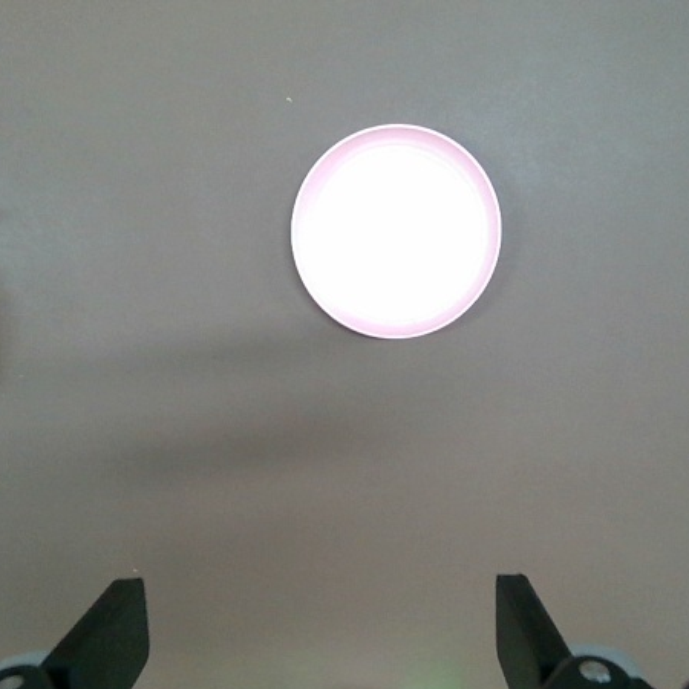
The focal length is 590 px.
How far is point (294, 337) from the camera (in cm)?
59.8
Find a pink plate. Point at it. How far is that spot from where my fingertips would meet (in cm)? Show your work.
Where the fingertips would meet: pixel (321, 585), depth: about 16.4 cm
Pink plate: pixel (395, 215), depth: about 56.0 cm
Forward = object depth - fingertip depth = 56.0 - 16.4 = 39.6 cm
Right of the fingertips: about 4.4 cm
Down from the fingertips: about -20.6 cm
Total distance = sqrt(forward^2 + right^2 + down^2) = sqrt(39.6^2 + 4.4^2 + (-20.6)^2) = 44.9 cm
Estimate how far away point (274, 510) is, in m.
0.64
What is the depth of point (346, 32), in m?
0.54
